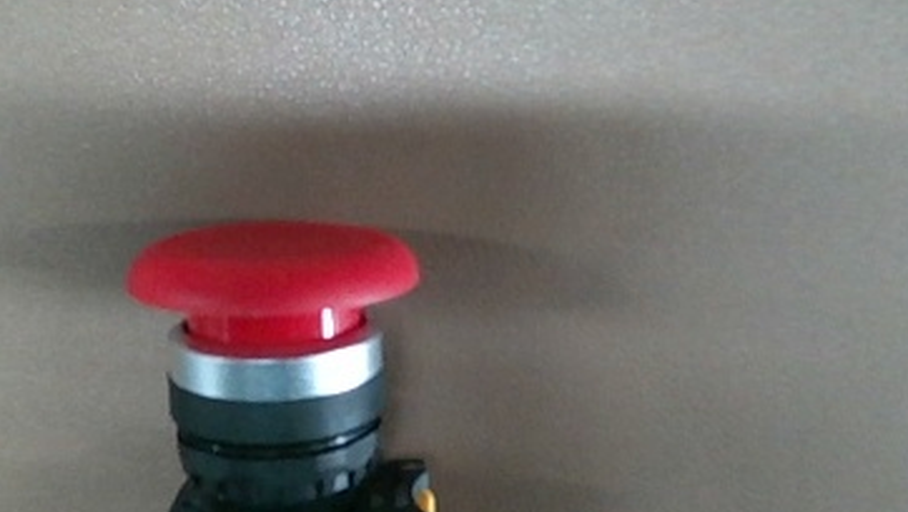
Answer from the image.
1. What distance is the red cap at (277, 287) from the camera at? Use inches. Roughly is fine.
approx. 5 inches
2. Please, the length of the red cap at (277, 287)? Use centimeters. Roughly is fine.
approx. 4 centimeters
